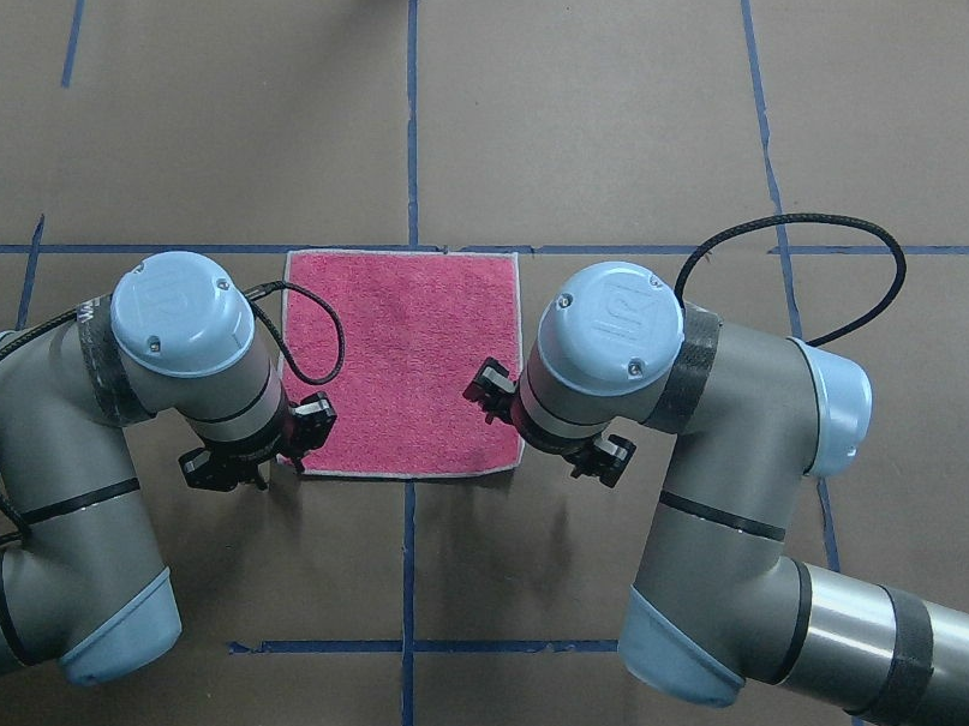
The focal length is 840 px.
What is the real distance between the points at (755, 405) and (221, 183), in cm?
64.9
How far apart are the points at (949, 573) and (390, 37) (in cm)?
81.4
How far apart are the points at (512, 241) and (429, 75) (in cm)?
23.6
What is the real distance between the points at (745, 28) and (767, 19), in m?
0.03
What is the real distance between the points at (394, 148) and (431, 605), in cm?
49.3
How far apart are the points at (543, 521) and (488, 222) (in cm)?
32.5
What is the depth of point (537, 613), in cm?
76.3
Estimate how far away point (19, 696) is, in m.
0.74
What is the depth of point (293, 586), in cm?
77.4
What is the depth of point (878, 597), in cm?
48.5
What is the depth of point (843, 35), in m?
1.00
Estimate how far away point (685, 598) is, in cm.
48.0
